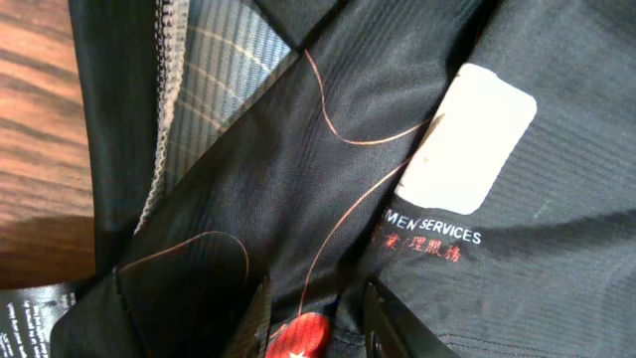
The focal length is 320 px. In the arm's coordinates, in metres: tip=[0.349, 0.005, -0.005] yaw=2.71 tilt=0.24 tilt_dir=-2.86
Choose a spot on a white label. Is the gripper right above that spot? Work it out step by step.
White label: pixel (487, 110)
Where the gripper would land: (313, 286)
Gap right in the picture ≈ 0.051 m
Gap up in the picture ≈ 0.052 m
Picture right, in the arm's axes = (cos(yaw), sin(yaw)) = (cos(2.71), sin(2.71)) = (-0.908, 0.418)
Picture up, in the arm's axes = (-sin(yaw), cos(yaw)) = (-0.418, -0.908)
Move = gap right * picture right + gap up * picture up = 0.051 * (-0.908, 0.418) + 0.052 * (-0.418, -0.908) = (-0.068, -0.026) m
Target = tip + move = (0.349, 0.005) + (-0.068, -0.026) = (0.281, -0.021) m
Distance to move = sqrt((-0.068)^2 + (-0.026)^2) = 0.073 m
Lined up (within 0.02 m)? 0.073 >= 0.02, so no
